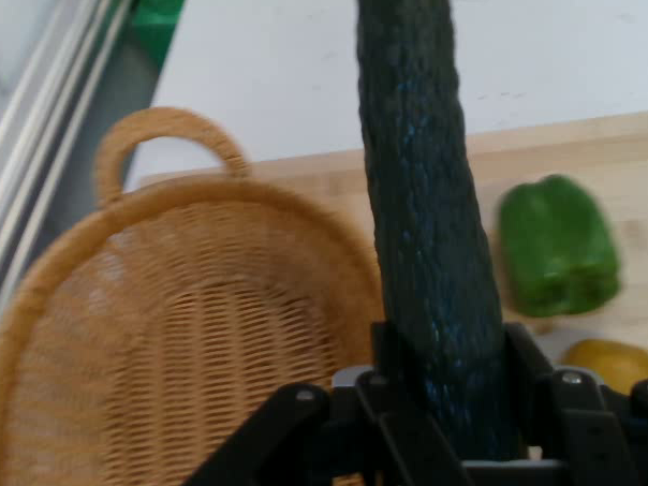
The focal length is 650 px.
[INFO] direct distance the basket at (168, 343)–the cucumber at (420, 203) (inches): 13.5
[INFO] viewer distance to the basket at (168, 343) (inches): 18.3
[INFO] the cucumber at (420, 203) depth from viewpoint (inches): 6.3
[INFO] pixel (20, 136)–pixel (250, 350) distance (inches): 15.3
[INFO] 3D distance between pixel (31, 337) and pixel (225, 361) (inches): 5.0
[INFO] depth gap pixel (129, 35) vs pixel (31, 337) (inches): 17.7
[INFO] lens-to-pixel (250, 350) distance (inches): 17.8
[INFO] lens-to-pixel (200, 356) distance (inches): 18.0
